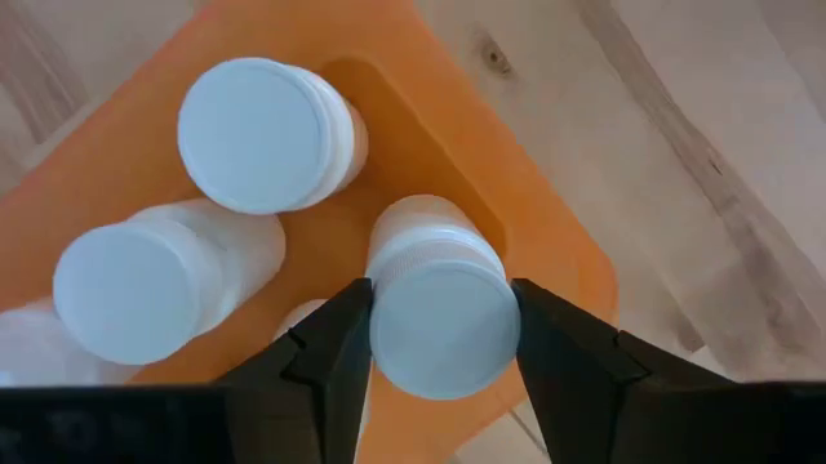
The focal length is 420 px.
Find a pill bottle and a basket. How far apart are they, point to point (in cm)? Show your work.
Pill bottle: at (443, 313), depth ≈ 9.6 cm
Basket: at (542, 245), depth ≈ 17.4 cm
Gap across the image ≈ 4.9 cm
Depth gap = 17.4 - 9.6 = 7.8 cm
Total distance = √(gap across the image² + depth gap²) = √(4.9² + 7.8²) = 9.2 cm
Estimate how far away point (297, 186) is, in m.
0.097
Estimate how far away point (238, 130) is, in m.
0.095
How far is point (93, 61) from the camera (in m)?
0.158
